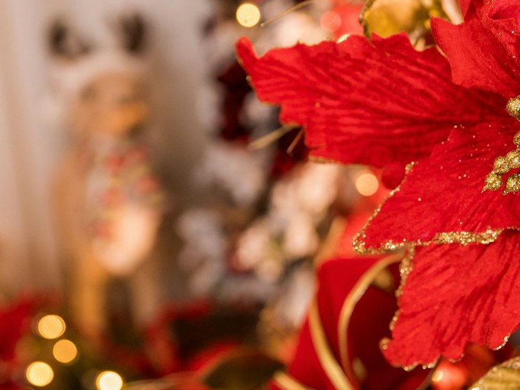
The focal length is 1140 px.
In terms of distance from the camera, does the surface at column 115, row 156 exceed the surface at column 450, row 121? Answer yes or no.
Yes
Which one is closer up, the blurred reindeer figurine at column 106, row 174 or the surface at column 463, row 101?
The surface at column 463, row 101
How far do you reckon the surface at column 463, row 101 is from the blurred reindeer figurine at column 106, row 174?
102.2cm
